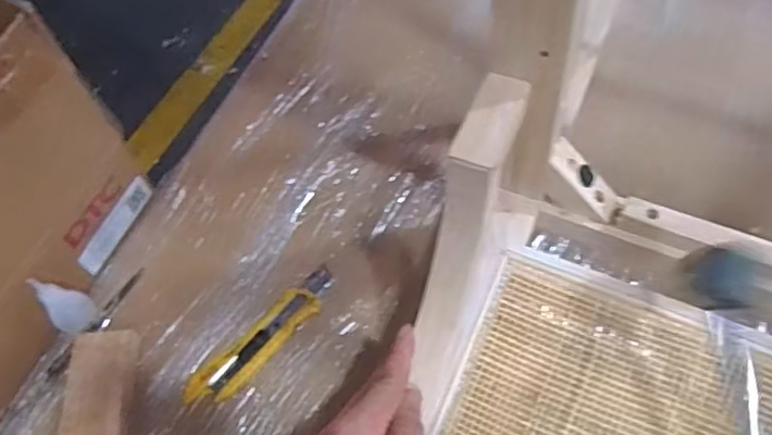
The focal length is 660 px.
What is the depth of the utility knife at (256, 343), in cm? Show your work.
Edge pixels: (184, 403), (331, 274)
Physical span across the view ~ 17.1 cm
Span in pixels = sqrt((331 - 184)**2 + (403 - 274)**2) = 196 px
Distance from the camera = focal length * physical span / span in pixels = 660 * 17.1 / 196 = 57.6 cm
